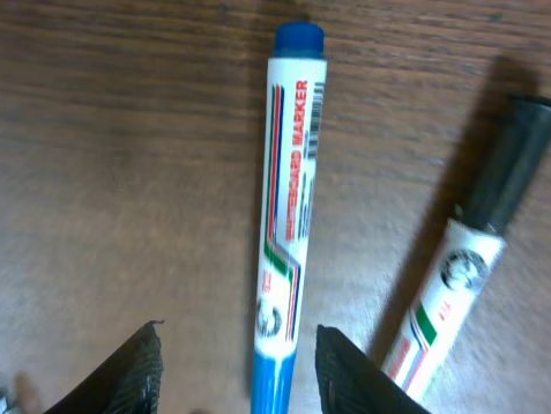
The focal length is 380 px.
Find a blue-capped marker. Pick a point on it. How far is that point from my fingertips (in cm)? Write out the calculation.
Where the fingertips would meet: pixel (239, 344), depth: about 9.5 cm
Blue-capped marker: pixel (296, 69), depth: about 9.7 cm
Forward = object depth - fingertip depth = 9.7 - 9.5 = 0.2 cm
Right of the fingertips: about 1.5 cm
Down from the fingertips: about -7.0 cm
Straight-line distance = sqrt(forward^2 + right^2 + down^2) = sqrt(0.2^2 + 1.5^2 + (-7.0)^2) = 7.2 cm
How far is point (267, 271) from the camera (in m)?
0.117
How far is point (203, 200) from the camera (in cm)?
12.7
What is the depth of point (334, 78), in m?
0.112
